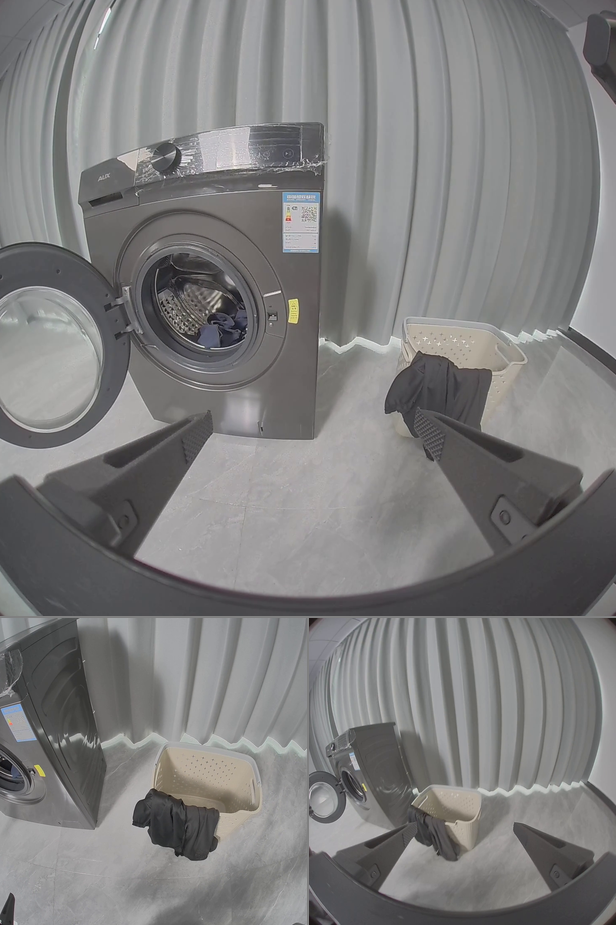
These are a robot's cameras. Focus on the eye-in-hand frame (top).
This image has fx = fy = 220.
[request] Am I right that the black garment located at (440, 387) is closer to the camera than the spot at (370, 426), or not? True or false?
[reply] true
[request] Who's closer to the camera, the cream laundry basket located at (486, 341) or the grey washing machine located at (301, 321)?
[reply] grey washing machine
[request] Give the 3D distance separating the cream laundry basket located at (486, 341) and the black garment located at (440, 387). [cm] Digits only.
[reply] 39.4
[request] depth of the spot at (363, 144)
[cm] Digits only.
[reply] 76.3
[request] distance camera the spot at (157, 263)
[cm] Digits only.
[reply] 44.3
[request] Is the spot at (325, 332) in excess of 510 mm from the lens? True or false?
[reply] true
